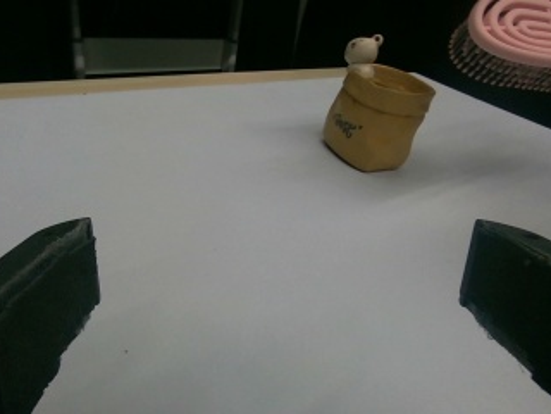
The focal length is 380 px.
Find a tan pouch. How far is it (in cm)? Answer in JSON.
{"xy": [379, 116], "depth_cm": 31.2}
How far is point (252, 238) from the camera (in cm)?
24.9
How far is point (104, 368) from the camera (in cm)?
16.5
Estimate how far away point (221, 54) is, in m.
1.899
